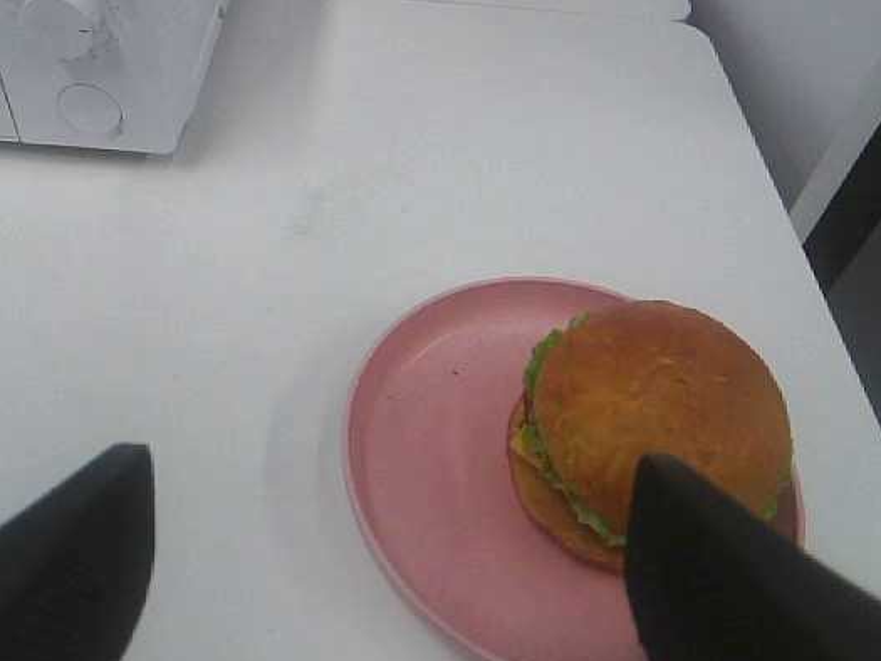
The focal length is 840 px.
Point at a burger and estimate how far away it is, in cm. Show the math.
Pixel: (651, 413)
Edges: (512, 472), (775, 382)
Size in pixels = √((775 − 512)² + (472 − 382)²) = 278 px
Real size ≈ 11.2 cm
Distance from the camera = focal length × real size / size in pixels = 840 × 11.2 / 278 = 33.8 cm
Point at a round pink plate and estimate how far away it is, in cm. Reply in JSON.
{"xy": [428, 455], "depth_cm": 39.2}
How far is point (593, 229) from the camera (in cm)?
52.1
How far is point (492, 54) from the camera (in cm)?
64.7
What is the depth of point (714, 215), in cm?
53.7
